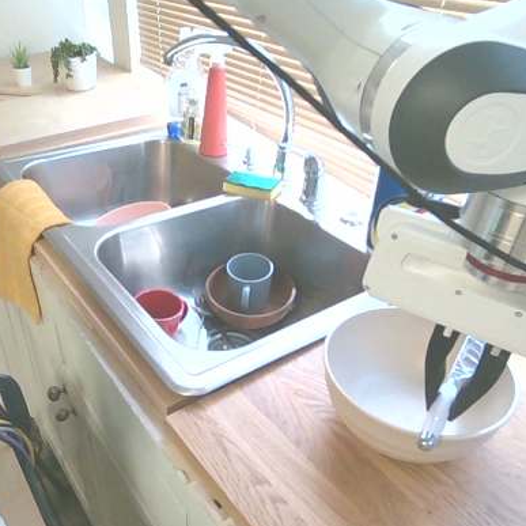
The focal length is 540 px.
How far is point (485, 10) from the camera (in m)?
0.303
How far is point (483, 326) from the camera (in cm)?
41.7
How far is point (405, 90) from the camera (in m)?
0.291
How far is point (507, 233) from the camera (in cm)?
35.4
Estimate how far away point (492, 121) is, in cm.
28.6
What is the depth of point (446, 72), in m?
0.280
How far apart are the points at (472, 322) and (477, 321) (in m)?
0.004
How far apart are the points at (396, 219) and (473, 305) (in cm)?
8.9
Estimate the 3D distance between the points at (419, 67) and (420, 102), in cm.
1.9
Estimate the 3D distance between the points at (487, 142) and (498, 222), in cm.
8.3
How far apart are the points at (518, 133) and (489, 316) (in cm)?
16.6
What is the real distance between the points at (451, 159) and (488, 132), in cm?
2.2
